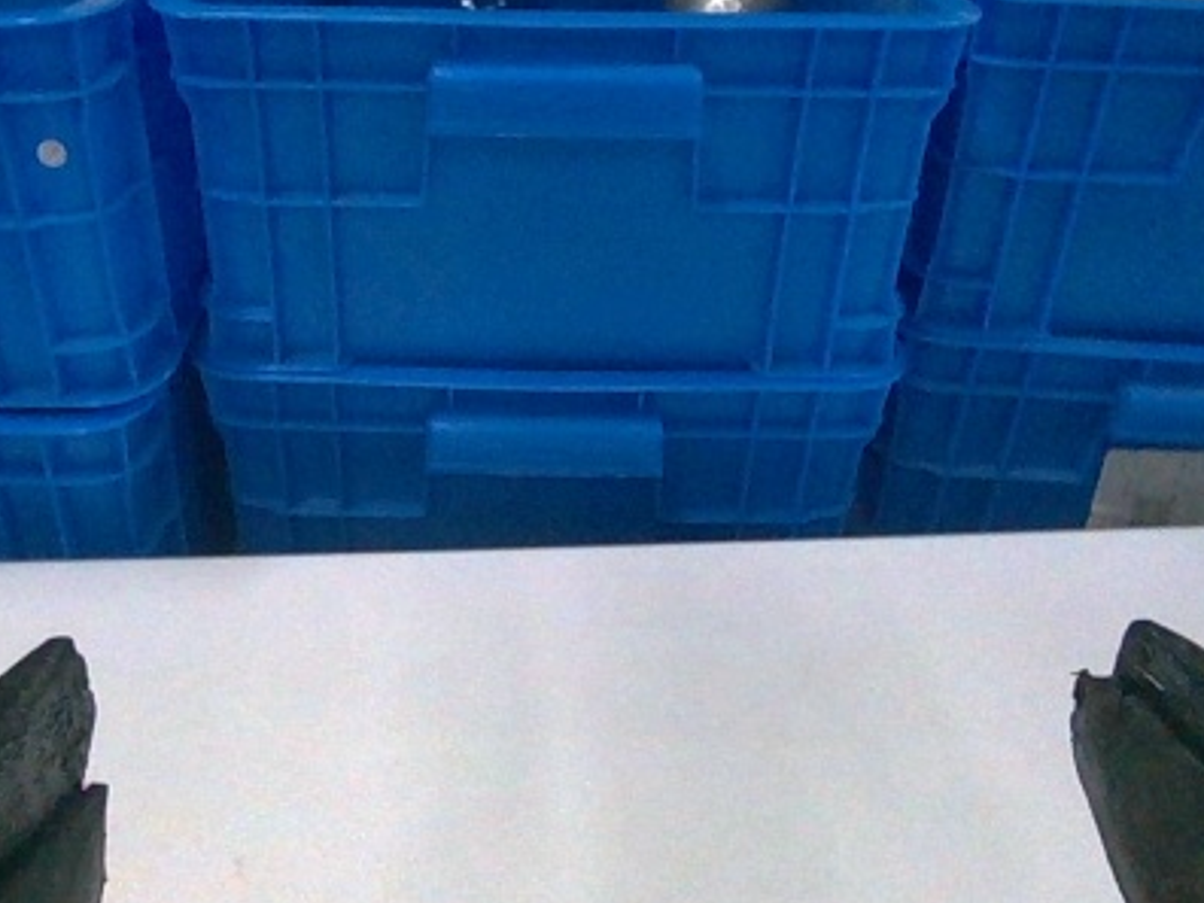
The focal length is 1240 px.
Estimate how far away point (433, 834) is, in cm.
39.0
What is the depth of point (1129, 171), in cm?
52.3
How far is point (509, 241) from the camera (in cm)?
50.3
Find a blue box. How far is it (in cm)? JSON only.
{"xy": [594, 177], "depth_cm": 48.7}
